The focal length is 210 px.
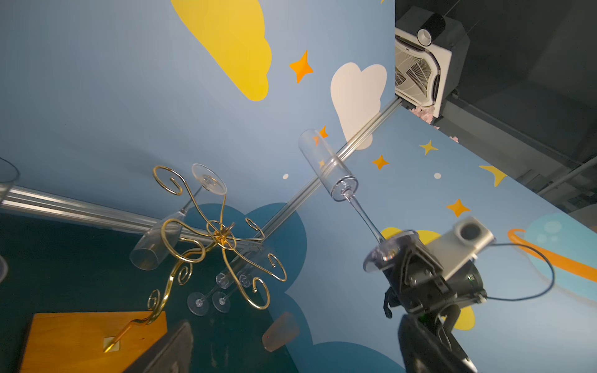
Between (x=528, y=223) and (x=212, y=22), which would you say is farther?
(x=528, y=223)

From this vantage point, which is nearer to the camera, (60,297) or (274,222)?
(60,297)

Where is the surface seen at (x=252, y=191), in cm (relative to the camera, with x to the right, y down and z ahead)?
(-15.3, -4.0, 76.4)

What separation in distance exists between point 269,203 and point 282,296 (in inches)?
14.50

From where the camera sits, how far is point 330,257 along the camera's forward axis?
82.9 centimetres

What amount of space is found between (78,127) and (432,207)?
3.086 feet

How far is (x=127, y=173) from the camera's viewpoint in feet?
1.585

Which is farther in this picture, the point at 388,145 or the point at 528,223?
the point at 388,145

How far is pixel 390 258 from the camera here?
0.273 m

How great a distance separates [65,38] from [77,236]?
362 mm

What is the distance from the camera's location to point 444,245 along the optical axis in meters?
0.282

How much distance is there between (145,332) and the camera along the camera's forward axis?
0.424 metres

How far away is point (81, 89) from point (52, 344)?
37.9 centimetres

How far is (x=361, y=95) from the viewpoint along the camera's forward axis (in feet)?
2.360

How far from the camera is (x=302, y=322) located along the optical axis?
2.692ft

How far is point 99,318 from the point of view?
382 millimetres

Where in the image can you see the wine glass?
[326,163]

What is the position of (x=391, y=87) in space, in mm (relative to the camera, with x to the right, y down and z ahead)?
(358, -402, 775)
